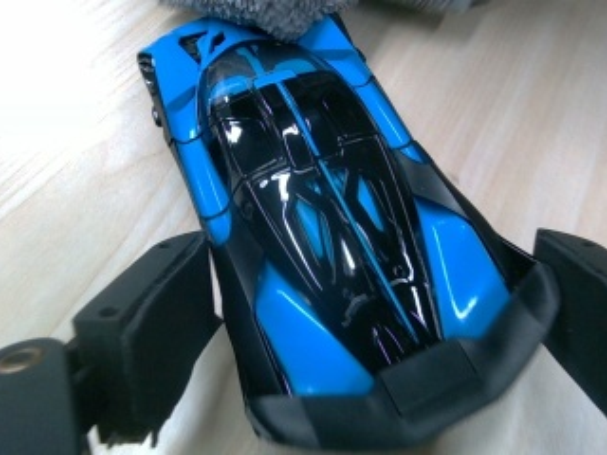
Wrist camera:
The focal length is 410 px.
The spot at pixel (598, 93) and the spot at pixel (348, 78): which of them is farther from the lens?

spot at pixel (598, 93)

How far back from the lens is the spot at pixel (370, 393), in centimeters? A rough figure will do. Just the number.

8

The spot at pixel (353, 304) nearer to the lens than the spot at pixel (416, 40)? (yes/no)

Yes.

